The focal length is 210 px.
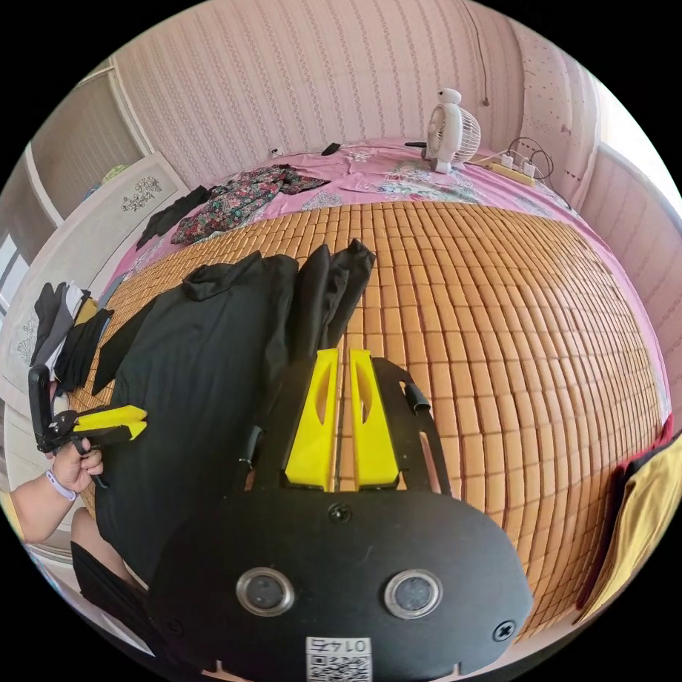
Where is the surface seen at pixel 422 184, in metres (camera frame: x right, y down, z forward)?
(0.260, -0.500, 0.525)

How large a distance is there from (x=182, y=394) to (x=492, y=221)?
0.743 metres

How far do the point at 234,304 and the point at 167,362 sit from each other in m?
0.183

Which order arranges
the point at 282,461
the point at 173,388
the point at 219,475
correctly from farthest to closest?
the point at 173,388
the point at 219,475
the point at 282,461

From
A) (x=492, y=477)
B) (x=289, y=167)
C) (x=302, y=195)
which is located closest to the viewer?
(x=492, y=477)

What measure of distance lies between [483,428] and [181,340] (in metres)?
0.513

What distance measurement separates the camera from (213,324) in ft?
1.137

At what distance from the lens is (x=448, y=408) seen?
211 millimetres

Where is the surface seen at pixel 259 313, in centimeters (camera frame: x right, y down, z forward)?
(-13.6, -4.8, 33.3)

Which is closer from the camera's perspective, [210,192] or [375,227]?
[375,227]

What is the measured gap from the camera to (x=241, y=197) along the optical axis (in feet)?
1.882

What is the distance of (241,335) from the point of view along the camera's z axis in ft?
1.042

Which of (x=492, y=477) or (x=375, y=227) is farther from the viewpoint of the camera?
(x=375, y=227)

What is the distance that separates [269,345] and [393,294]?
0.656 feet

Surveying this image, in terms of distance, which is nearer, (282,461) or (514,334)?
(282,461)

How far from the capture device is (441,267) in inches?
12.77

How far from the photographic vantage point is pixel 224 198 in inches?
21.93

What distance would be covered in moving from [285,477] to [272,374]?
8.74 inches

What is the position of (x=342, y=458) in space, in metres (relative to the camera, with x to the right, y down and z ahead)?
(0.002, 0.127, 0.204)

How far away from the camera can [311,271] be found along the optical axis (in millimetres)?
320

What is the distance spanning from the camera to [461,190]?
489 millimetres

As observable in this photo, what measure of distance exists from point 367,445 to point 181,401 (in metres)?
0.347

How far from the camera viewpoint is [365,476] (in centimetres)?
5.6
